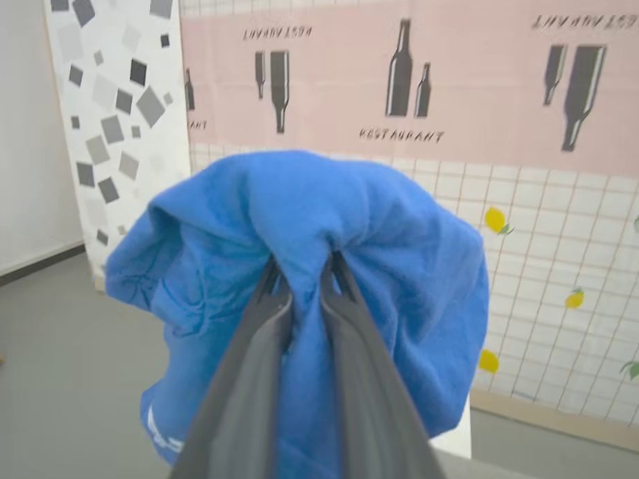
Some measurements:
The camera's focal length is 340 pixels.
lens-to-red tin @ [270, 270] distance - red tin not visible
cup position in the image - not visible
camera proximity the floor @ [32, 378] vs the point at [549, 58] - the point at [549, 58]
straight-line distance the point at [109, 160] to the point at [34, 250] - 77.6 centimeters
